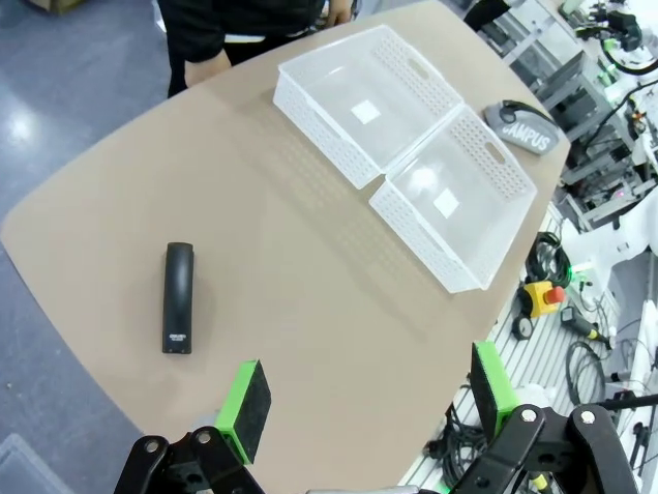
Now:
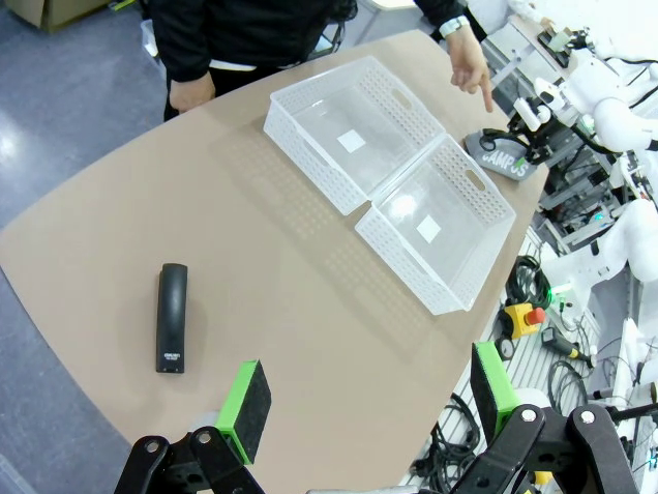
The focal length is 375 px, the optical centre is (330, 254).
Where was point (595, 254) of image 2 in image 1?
[616, 232]
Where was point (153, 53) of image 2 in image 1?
[164, 30]
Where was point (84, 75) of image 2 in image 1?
[96, 53]
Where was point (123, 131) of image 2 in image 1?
[137, 107]
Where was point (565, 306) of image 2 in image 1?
[585, 284]
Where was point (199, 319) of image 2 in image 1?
[206, 298]
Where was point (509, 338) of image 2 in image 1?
[528, 316]
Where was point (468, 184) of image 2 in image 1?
[487, 157]
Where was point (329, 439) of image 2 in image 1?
[339, 421]
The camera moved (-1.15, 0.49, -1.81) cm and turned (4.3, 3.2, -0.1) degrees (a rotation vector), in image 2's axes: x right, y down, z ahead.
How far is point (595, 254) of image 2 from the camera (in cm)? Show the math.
In image 1: (616, 232)
Lens distortion: too large to triangulate
Depth by eye: about 82.3 cm
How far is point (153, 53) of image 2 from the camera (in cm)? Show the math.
In image 1: (164, 30)
Lens distortion: too large to triangulate
Depth by eye: about 152.1 cm
